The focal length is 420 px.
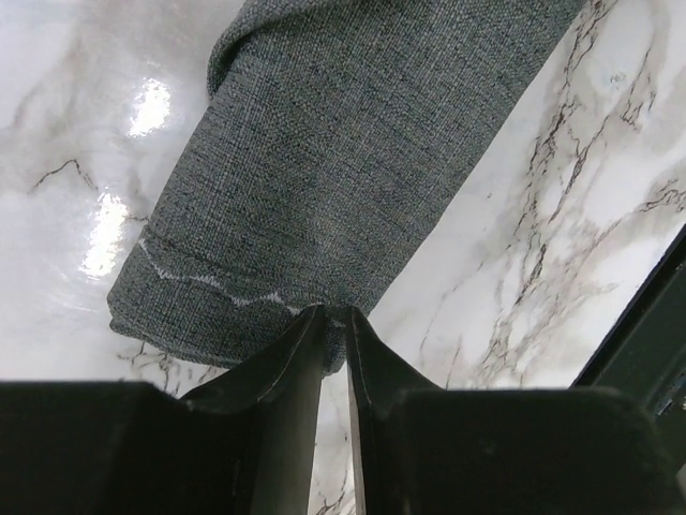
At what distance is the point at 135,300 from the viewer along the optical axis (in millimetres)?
142

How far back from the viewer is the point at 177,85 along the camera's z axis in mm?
127

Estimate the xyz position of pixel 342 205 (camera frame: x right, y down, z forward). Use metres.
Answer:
(-0.001, -0.021, 0.156)

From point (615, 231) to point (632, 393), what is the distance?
0.111m

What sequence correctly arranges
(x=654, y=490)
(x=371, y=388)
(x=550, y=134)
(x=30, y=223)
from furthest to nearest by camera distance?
(x=550, y=134), (x=30, y=223), (x=371, y=388), (x=654, y=490)

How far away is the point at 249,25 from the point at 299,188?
0.052m

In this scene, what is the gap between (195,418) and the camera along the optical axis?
0.140ft

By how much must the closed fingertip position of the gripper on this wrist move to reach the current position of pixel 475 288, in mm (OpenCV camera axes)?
(64, -7, 37)

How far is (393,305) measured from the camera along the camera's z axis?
178 millimetres

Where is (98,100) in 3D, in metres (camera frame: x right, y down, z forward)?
(-0.073, -0.048, 0.123)

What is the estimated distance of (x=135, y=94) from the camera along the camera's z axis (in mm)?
125

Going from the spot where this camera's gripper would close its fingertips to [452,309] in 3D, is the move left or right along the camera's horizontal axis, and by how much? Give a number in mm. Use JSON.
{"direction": "right", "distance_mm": 54}

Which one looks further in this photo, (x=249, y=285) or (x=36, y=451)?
(x=249, y=285)

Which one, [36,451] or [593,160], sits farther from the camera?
[593,160]

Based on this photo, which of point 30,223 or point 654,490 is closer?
point 654,490

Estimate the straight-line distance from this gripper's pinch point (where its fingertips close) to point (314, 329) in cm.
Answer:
2.1

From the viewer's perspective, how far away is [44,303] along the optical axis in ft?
0.457

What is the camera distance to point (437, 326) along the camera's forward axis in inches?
7.41

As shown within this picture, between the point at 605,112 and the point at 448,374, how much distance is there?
13.3cm

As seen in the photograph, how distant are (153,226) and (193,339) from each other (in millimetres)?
41

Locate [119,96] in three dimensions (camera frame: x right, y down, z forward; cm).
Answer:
(-6.7, -5.0, 12.4)

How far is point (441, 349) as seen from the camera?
0.635 ft

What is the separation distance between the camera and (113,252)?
139 mm

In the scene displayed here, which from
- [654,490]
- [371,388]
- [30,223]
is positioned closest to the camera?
[654,490]

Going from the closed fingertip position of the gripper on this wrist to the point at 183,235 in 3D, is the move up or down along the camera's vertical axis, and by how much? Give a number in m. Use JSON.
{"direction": "up", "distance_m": 0.028}

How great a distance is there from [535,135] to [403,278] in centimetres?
7.7

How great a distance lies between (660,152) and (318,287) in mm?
165
